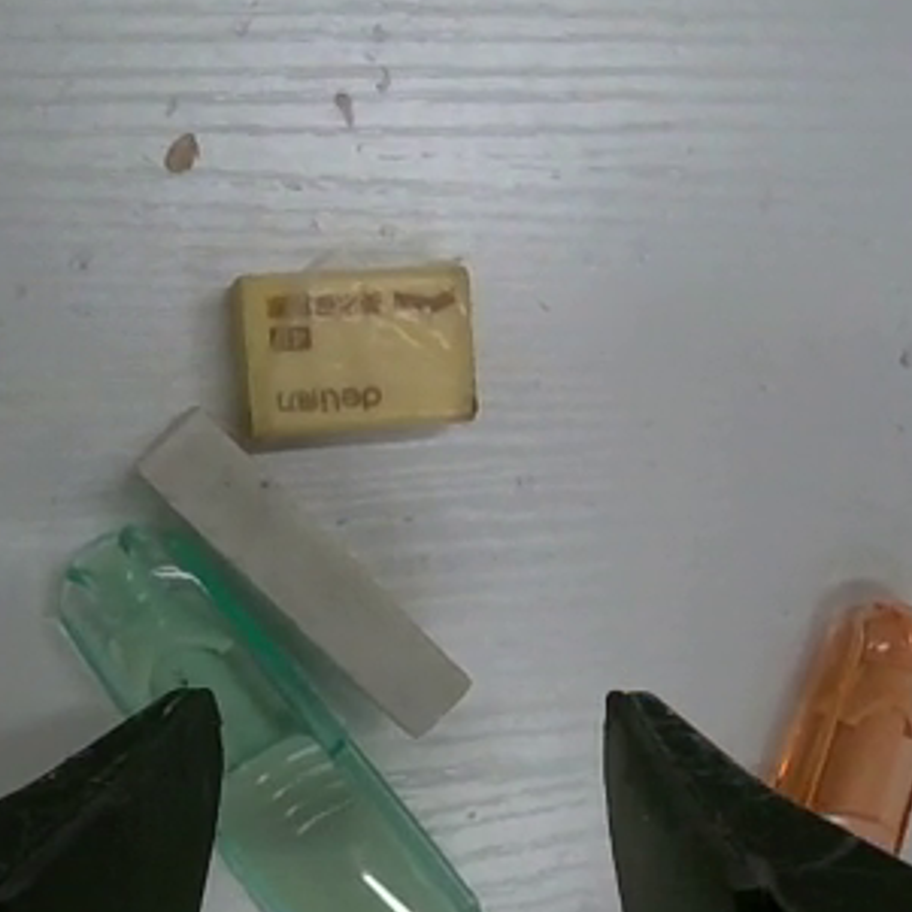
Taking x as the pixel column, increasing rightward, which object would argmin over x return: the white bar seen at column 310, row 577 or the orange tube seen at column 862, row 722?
the white bar
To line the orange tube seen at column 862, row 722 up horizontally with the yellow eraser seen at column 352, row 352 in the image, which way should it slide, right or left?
left
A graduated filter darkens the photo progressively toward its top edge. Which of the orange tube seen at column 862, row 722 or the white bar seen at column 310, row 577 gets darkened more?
the white bar
